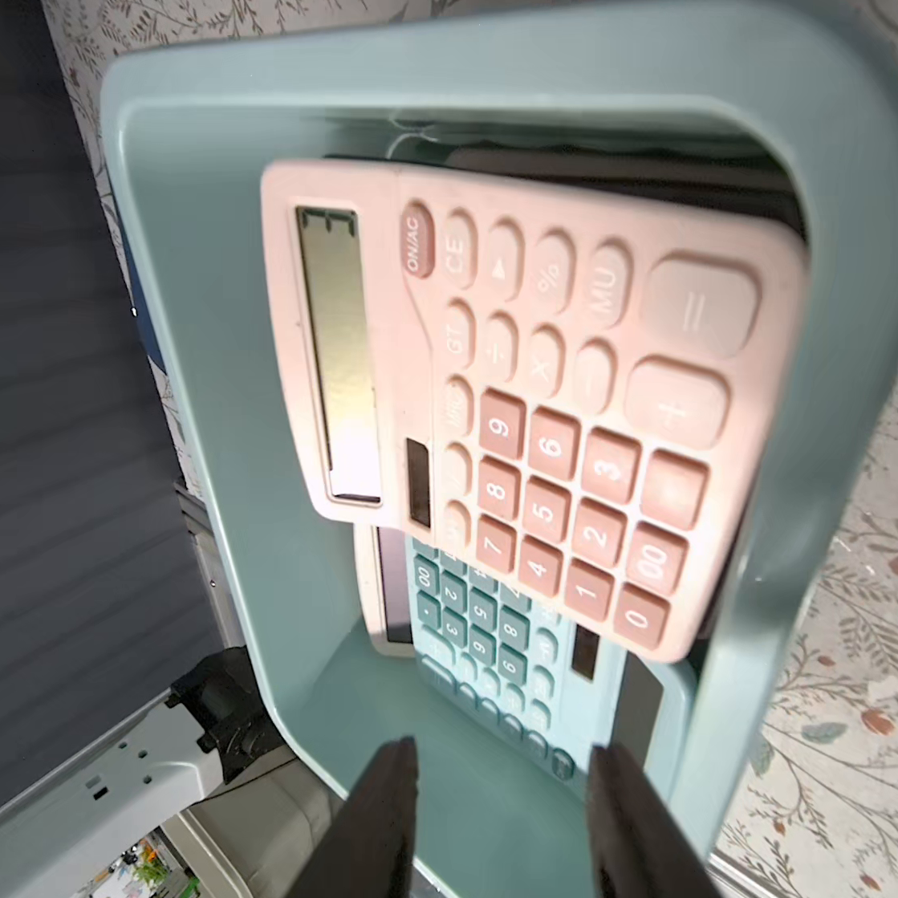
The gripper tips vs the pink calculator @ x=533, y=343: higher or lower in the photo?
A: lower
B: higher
A: lower
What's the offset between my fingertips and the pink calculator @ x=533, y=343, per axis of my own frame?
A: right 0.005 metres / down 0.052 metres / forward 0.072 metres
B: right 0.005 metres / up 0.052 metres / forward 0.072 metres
B: right 0.005 metres / up 0.052 metres / forward 0.072 metres
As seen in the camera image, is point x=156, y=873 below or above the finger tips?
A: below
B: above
A: below
